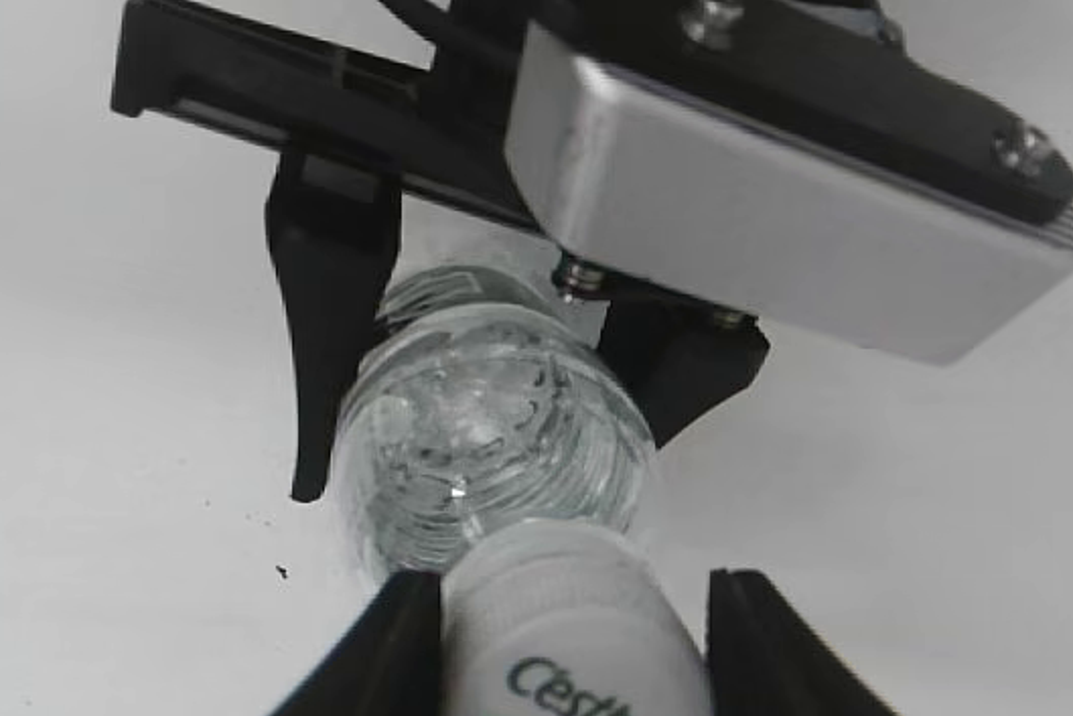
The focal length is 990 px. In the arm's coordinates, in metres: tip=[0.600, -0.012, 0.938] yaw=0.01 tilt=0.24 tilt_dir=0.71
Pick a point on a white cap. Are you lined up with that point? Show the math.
White cap: at (575, 710)
Spot straight below the gripper: (579, 650)
Offset right in the picture ≈ -0.004 m
Offset up in the picture ≈ 0.002 m
Picture right, in the arm's axes = (cos(yaw), sin(yaw)) = (cos(0.01), sin(0.01)) = (1.000, 0.010)
Picture up, in the arm's axes = (-sin(yaw), cos(yaw)) = (-0.010, 1.000)
Move = offset right × picture right + offset up × picture up = -0.004 × (1.000, 0.010) + 0.002 × (-0.010, 1.000) = (-0.004, 0.002) m
Target = tip + move = (0.600, -0.012) + (-0.004, 0.002) = (0.596, -0.010) m
Length of the move = √((-0.004)² + 0.002²) = 0.004 m
Lined up (within 0.02 m)? 0.004 < 0.02, so yes
